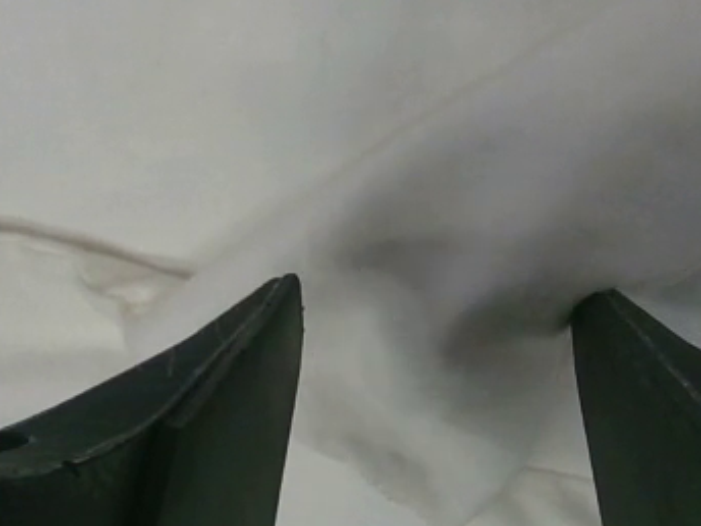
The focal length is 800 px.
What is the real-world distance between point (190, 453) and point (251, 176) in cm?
10.2

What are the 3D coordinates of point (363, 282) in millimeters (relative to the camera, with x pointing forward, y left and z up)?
(179, -3, -4)

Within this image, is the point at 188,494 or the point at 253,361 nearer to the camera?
the point at 188,494

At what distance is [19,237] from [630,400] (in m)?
0.177

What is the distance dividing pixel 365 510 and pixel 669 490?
14.3 centimetres

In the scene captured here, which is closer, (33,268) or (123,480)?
(123,480)

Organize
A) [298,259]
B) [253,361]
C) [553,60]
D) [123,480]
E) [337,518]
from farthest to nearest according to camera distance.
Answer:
[337,518] → [298,259] → [553,60] → [253,361] → [123,480]

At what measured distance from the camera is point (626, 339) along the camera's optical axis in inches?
4.30

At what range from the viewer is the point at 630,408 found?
10.4cm

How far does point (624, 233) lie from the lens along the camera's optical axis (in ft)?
0.479

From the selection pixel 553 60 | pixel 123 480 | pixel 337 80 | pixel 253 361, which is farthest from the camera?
pixel 337 80

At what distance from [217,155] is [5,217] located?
0.249ft

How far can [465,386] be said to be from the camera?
17.8 centimetres

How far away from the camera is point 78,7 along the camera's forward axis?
7.17 inches

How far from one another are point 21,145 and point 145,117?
1.66 inches

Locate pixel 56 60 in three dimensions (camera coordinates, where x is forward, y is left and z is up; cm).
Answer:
(19.2, 6.8, 4.8)

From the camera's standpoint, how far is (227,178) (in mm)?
187

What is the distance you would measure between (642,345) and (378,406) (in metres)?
0.096

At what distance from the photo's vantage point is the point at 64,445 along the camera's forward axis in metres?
0.078

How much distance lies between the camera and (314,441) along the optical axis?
0.689ft

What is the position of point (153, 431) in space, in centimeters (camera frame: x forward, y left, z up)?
(8.3, 1.9, -1.6)

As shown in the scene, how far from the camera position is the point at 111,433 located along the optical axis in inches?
3.21

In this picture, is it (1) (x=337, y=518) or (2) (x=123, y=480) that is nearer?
(2) (x=123, y=480)
